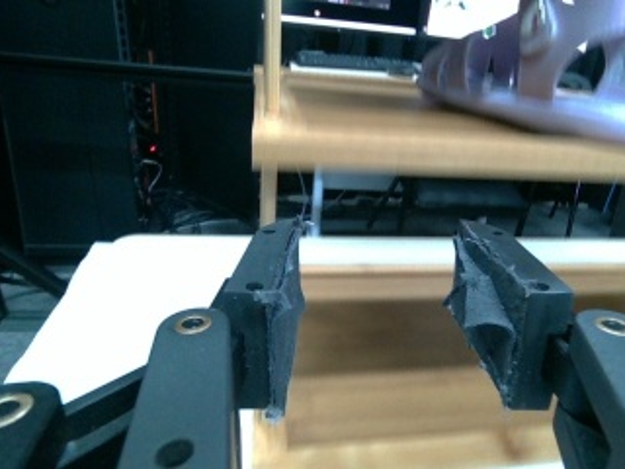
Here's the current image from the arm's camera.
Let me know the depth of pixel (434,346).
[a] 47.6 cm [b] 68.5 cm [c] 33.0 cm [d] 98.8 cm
[c]
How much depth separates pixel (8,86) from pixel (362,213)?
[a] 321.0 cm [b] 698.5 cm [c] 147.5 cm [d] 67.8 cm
[d]
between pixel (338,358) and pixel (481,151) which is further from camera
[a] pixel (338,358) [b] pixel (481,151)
[a]
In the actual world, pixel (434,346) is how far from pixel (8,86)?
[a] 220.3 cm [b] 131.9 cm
[b]
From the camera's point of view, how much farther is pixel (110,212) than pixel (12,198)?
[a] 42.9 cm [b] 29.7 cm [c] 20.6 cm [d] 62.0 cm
[c]
